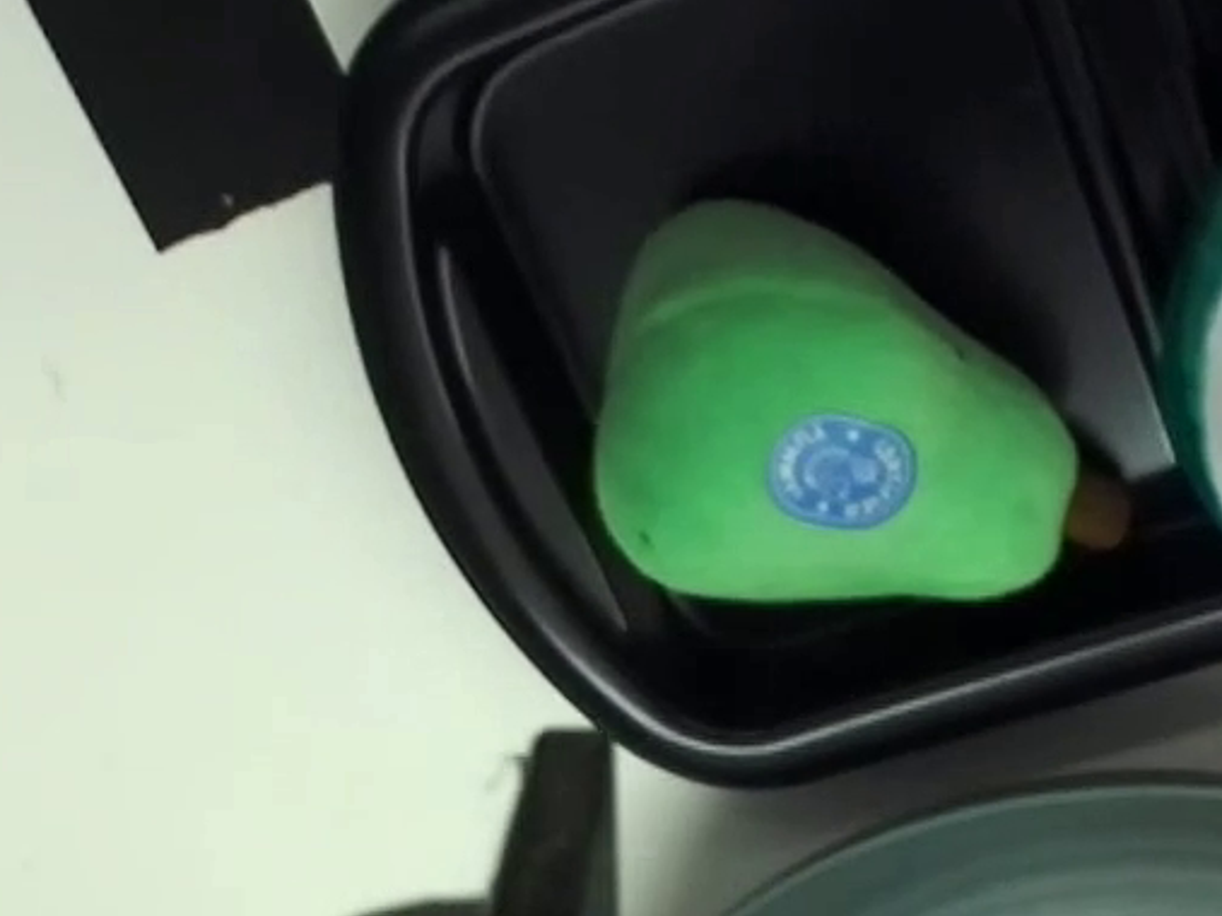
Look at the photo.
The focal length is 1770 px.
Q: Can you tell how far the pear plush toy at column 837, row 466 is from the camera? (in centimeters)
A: Close to 26.1 cm.
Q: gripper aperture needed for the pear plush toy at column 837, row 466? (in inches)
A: Close to 2.8 in.
